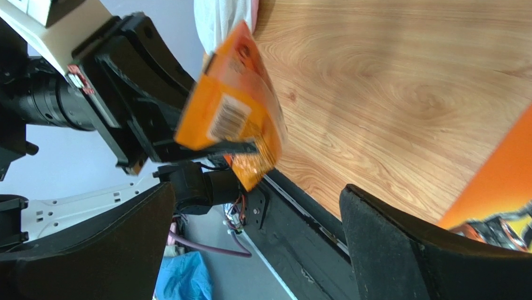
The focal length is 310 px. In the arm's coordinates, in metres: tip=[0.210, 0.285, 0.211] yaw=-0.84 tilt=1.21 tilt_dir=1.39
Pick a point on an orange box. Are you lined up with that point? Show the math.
Orange box: pixel (503, 213)
Spot straight below the gripper: (458, 167)
Error right in the image: about 0.040 m
Error up in the image: about -0.028 m
Image right, in the arm's axes = (cos(yaw), sin(yaw)) = (cos(-0.84), sin(-0.84)) = (0.667, -0.745)
Image up, in the arm's axes = (-sin(yaw), cos(yaw)) = (0.745, 0.667)
Move = error right * image right + error up * image up = 0.040 * (0.667, -0.745) + (-0.028) * (0.745, 0.667) = (0.006, -0.048) m
New position = tip + move = (0.210, 0.285) + (0.006, -0.048) = (0.216, 0.237) m
Length of the move = sqrt(0.006^2 + (-0.048)^2) = 0.048 m
Lined up (within 0.02 m)? 0.048 >= 0.02, so no
